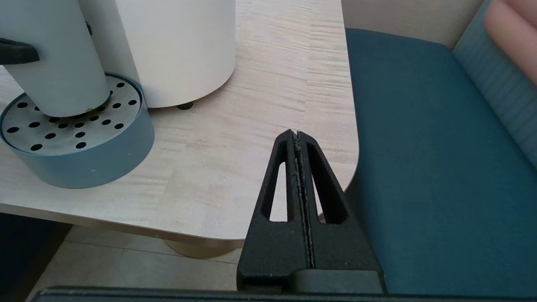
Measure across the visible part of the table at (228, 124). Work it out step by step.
Physical size: about 42.0 cm
Opposite edges: (43, 217), (349, 65)
Apparent size = sqrt((349 - 43)^2 + (217 - 65)^2) = 342 px
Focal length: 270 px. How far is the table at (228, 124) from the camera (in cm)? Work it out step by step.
Distance from the camera = focal length * physical size / apparent size = 270 * 42.0 / 342 = 33.2 cm
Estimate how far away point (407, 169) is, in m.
0.68
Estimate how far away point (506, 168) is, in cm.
69.9
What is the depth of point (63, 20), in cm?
19.2
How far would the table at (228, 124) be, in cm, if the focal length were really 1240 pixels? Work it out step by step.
Distance from the camera = focal length * physical size / apparent size = 1240 * 42.0 / 342 = 152.3 cm
